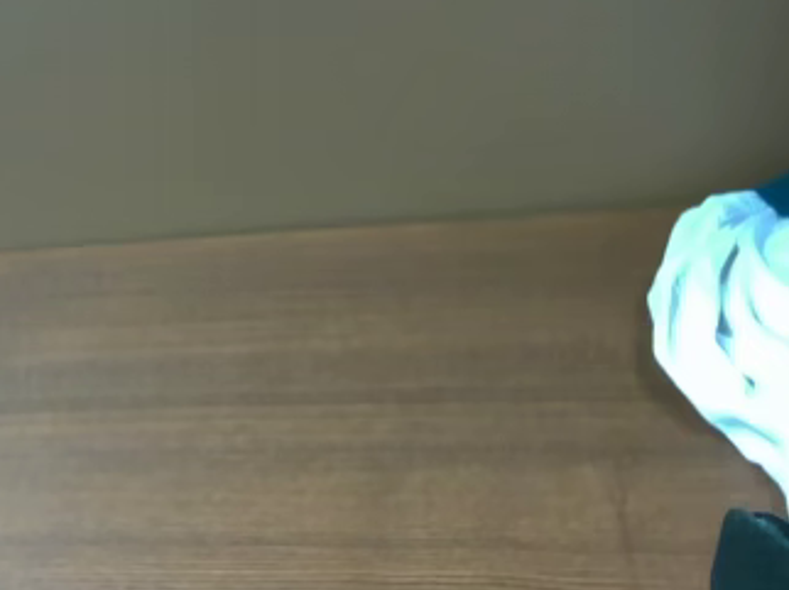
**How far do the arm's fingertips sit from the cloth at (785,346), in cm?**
~36.8cm

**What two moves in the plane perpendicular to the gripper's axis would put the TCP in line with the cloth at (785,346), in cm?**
21.4cm right; 13.3cm down

